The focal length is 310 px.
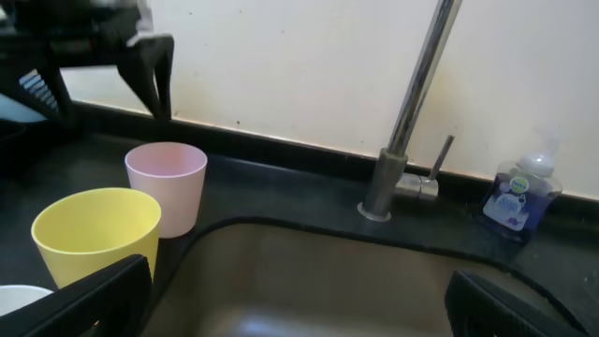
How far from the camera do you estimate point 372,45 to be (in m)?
0.447

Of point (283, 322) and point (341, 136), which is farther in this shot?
point (341, 136)

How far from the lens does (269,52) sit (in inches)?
17.90

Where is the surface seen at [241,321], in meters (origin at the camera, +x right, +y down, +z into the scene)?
(-0.078, 0.209, 0.425)

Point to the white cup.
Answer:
[14, 300]

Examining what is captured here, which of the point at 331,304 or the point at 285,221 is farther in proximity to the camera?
the point at 331,304

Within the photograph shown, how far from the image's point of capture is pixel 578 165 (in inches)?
20.52

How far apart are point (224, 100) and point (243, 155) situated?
0.307 feet

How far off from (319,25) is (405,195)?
0.881 ft

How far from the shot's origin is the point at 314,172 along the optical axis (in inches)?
20.32

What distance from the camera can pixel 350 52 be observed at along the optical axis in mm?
452

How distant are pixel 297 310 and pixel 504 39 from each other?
0.491 m

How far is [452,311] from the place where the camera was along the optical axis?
3.68 inches

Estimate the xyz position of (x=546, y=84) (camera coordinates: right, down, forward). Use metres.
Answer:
(0.380, -0.133, 0.466)

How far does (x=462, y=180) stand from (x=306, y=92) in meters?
0.304

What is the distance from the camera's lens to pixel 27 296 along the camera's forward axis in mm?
234

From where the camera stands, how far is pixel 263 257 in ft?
1.321

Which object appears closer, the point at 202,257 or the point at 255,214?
the point at 202,257
